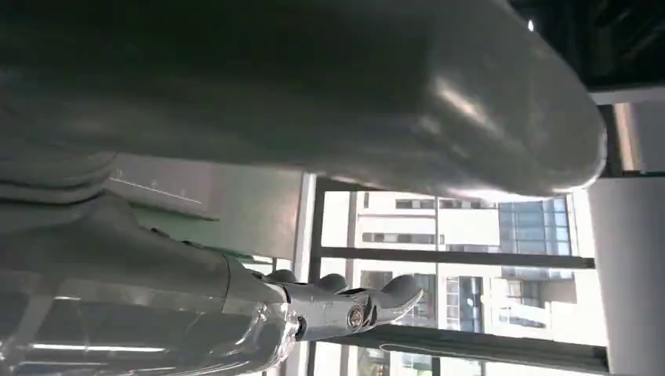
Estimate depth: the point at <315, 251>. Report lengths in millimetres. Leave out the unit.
3025
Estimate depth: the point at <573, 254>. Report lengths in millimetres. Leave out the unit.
2411
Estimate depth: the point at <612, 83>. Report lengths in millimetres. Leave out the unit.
385
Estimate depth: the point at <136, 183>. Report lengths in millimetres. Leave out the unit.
387
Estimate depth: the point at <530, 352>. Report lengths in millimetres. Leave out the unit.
2280
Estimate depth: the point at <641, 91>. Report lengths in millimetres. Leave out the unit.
377
